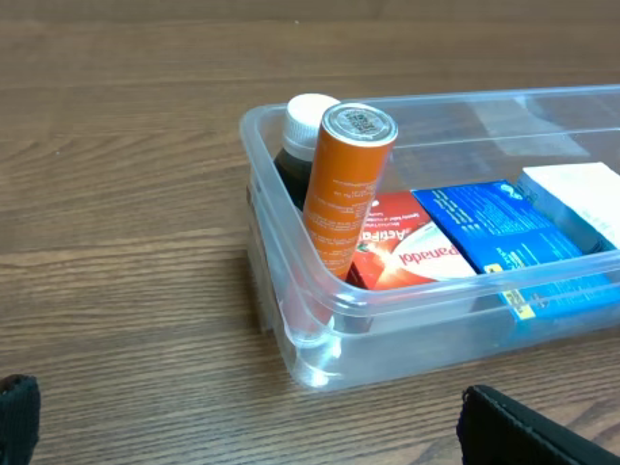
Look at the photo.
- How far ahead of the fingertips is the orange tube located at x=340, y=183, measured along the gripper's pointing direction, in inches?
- The approach depth from the fingertips to the orange tube located at x=340, y=183 is about 3.5 inches.
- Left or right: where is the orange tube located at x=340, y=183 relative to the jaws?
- With the gripper as reference, the orange tube located at x=340, y=183 sits to the right.
